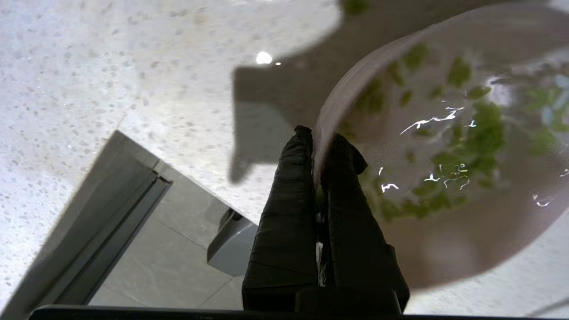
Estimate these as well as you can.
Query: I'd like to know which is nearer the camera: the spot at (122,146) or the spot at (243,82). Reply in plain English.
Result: The spot at (243,82), by the look of it.
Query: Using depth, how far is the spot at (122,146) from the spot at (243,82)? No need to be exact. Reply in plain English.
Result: Estimated: 9 centimeters.
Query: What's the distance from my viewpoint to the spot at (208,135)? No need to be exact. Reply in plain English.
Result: Estimated at 17 centimeters.
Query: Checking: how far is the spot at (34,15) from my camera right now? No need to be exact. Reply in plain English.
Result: The spot at (34,15) sits about 14 centimeters away.
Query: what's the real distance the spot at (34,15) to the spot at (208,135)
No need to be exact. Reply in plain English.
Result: Somewhere around 10 centimeters.
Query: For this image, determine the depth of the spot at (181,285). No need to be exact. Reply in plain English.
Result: 157 centimeters.
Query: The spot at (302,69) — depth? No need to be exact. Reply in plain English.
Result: Somewhere near 15 centimeters.
